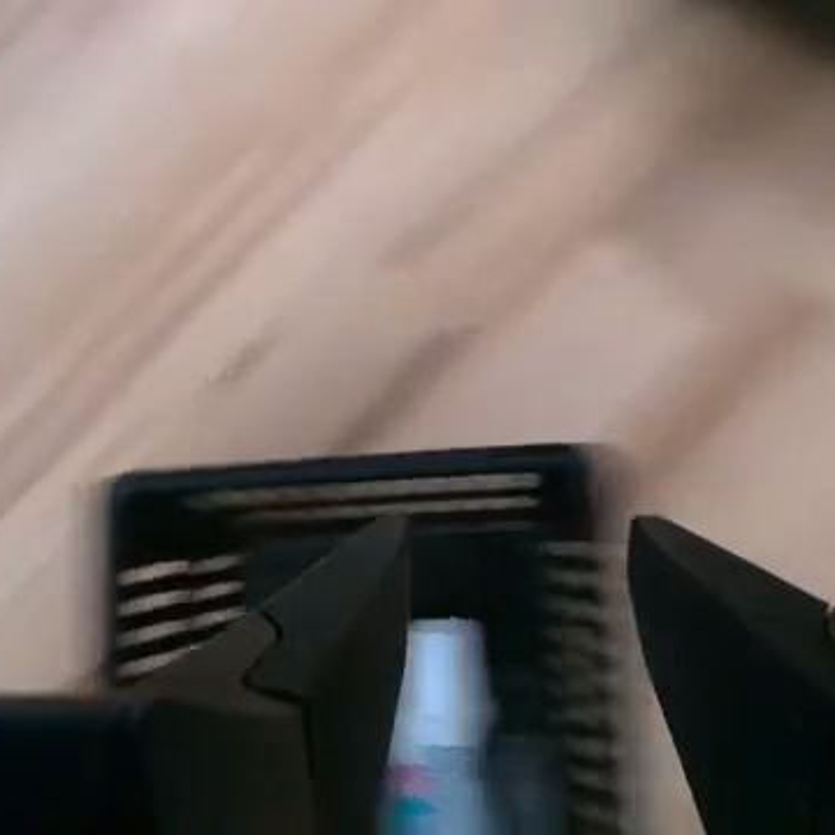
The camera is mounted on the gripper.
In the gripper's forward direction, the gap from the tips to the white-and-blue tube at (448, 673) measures 4.9 cm.
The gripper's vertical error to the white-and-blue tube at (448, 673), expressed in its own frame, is 6.0 cm down.
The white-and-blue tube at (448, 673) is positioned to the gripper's left.
